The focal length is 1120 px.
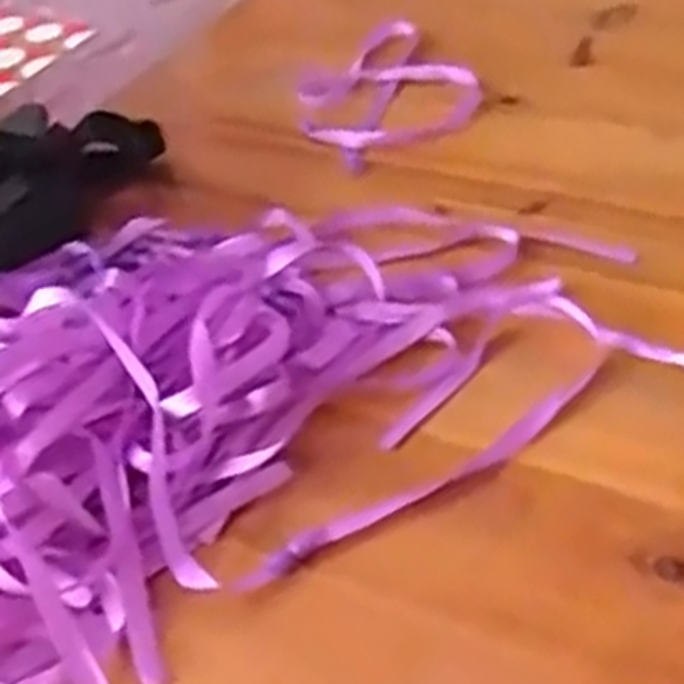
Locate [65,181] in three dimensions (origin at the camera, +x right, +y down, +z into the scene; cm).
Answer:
(-16.0, -9.3, 65.1)

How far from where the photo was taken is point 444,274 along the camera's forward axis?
0.54 m

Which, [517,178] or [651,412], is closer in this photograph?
[651,412]

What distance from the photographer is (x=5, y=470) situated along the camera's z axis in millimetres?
438

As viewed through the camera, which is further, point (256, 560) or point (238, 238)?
point (238, 238)

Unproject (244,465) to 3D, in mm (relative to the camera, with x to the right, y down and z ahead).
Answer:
(-40, 51, 461)

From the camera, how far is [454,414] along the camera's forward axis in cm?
48.4

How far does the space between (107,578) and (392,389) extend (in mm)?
148

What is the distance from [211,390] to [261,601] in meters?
0.09

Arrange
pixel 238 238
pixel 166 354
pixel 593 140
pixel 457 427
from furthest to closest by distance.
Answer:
pixel 593 140 > pixel 238 238 > pixel 166 354 > pixel 457 427

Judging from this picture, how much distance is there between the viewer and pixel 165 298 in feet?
1.75

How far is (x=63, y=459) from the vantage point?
0.46 meters

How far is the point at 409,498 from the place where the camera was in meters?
0.45

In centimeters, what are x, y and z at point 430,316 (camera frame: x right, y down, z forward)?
(4.1, -1.2, 52.0)

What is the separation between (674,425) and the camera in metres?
0.46

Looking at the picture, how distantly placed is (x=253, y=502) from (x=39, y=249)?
9.60 inches

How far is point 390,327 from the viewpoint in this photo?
0.52 meters

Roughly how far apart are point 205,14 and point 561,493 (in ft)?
2.31

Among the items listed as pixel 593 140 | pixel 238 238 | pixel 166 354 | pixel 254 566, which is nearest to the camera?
pixel 254 566

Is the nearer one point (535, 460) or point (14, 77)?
point (535, 460)

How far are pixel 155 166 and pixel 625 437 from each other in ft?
1.17

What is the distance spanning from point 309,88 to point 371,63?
0.06 m

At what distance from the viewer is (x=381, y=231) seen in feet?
1.96
